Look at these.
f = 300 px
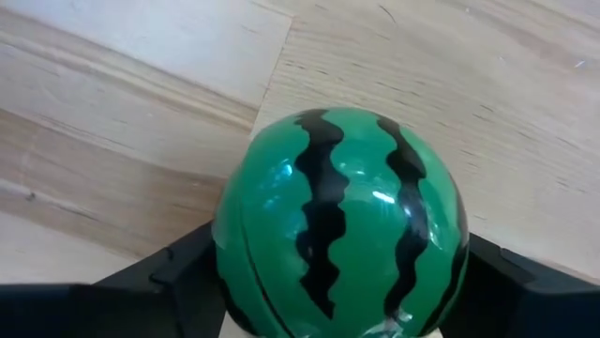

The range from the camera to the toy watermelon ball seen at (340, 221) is 61 millimetres.
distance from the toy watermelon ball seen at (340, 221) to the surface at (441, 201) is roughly 23 millimetres
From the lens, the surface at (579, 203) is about 120 millimetres away.
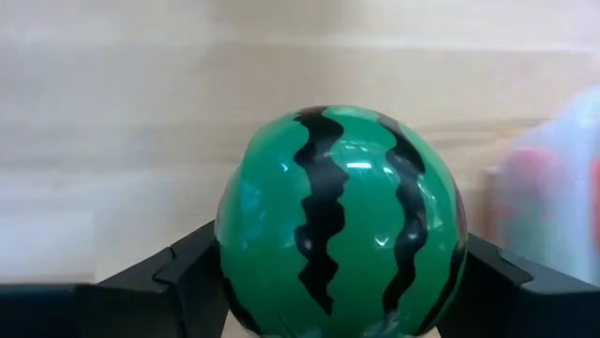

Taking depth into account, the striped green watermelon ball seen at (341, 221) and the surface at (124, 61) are 166 millimetres apart.
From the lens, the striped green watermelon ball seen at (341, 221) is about 62 millimetres away.
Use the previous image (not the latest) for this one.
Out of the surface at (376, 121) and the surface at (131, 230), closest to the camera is the surface at (376, 121).
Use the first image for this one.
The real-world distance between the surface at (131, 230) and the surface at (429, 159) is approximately 104 millimetres.
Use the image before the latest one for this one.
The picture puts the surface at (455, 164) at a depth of 114 millimetres.
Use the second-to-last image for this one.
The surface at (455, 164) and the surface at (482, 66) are 36 millimetres apart.
